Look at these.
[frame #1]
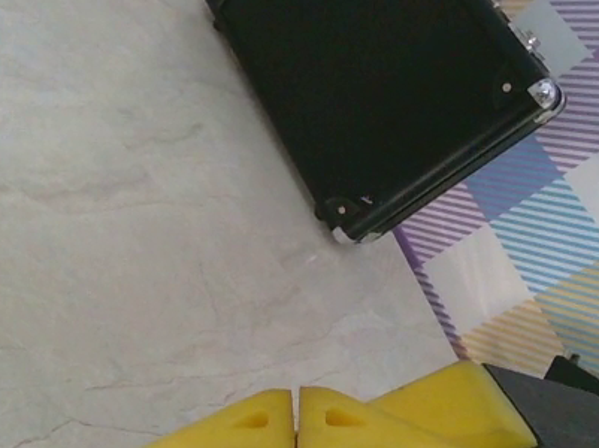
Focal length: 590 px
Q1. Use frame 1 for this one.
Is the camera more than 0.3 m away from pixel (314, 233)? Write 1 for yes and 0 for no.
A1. 1

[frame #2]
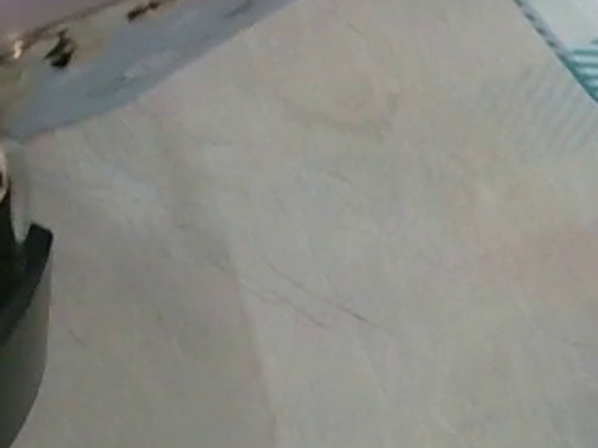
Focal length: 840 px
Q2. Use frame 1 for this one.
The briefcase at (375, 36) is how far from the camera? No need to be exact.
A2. 0.47 m.

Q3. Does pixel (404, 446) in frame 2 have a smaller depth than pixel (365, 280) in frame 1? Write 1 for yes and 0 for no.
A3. 1

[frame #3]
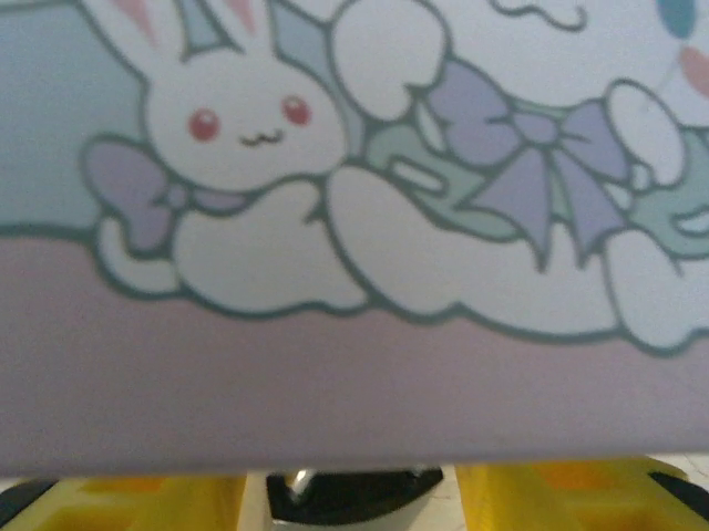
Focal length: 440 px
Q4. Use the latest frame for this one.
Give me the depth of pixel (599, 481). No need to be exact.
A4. 0.06 m.

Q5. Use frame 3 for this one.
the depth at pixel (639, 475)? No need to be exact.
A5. 0.06 m.

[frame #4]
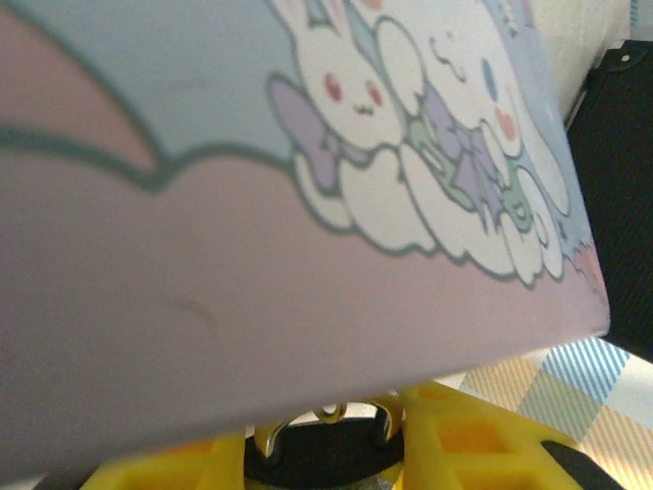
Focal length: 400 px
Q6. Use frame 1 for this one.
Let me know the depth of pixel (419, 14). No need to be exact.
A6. 0.44 m.

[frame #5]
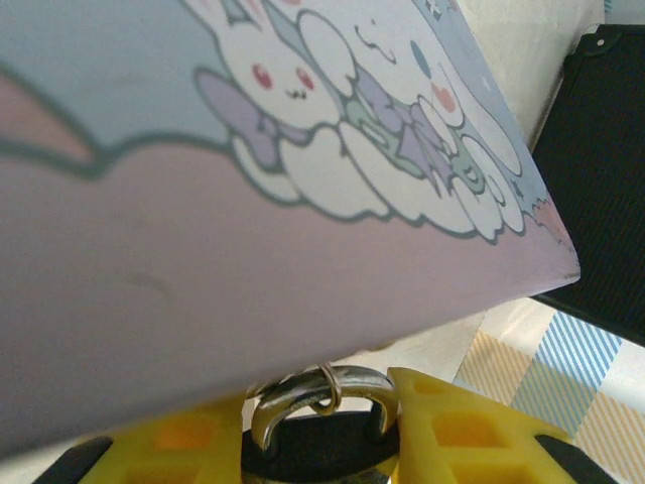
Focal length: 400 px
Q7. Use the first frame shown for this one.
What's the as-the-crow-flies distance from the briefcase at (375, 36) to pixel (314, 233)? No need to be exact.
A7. 0.17 m.

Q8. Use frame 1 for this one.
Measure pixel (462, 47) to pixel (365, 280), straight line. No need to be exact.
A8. 0.21 m.

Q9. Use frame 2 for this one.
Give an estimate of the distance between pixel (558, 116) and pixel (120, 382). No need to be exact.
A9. 0.29 m.

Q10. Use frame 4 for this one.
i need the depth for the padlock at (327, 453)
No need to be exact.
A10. 0.08 m.

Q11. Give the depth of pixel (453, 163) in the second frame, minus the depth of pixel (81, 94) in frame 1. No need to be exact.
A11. -0.10 m.

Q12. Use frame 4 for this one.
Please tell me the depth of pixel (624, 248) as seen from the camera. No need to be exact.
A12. 0.40 m.

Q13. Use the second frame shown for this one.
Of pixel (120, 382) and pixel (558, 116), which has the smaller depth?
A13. Pixel (120, 382).

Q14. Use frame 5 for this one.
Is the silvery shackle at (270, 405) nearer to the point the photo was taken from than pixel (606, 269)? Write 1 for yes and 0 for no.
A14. 1

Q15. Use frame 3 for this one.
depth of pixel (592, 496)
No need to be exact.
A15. 0.06 m.

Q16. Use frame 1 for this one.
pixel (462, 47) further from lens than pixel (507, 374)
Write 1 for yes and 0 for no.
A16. 1

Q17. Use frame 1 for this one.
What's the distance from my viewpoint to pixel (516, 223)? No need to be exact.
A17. 0.61 m.

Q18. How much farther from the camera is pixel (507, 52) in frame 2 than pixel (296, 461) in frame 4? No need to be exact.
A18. 0.28 m.

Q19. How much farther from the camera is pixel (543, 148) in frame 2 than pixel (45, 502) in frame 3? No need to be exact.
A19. 0.30 m.

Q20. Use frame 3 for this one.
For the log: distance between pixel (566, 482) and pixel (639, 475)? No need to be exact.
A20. 0.01 m.

